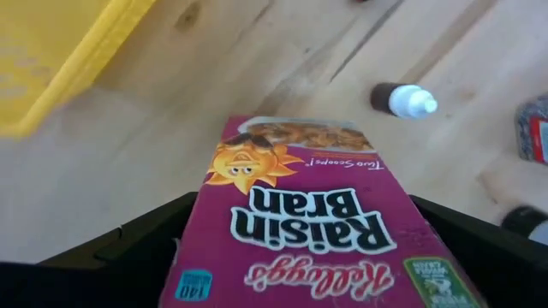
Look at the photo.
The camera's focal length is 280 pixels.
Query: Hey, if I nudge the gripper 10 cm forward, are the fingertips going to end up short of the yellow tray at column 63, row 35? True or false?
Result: False
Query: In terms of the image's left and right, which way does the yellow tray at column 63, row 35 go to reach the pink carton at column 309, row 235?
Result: Right
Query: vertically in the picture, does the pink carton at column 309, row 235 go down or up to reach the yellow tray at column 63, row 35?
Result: Up
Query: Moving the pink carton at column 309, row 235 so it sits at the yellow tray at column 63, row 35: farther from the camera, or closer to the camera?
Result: Farther
